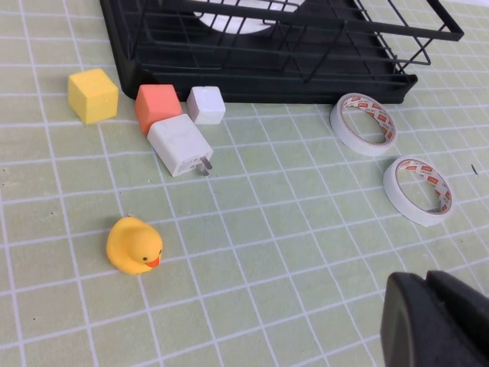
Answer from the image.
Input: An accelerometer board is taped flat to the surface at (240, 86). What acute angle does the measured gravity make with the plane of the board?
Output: 16°
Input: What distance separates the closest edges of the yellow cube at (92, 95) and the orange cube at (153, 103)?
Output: 0.020m
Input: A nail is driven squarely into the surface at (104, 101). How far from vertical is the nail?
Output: 83°
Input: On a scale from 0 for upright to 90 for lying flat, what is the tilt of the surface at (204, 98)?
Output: 85°
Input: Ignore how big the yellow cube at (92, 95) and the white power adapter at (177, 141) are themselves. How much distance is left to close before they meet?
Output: 0.039m
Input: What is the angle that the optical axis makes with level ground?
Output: 49°
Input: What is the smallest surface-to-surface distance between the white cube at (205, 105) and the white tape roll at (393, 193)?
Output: 0.213m
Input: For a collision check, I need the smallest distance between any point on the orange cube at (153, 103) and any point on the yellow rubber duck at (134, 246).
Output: 0.113m
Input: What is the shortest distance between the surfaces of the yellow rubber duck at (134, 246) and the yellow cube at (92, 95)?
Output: 0.119m
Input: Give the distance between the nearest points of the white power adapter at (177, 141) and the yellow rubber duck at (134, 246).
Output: 0.074m
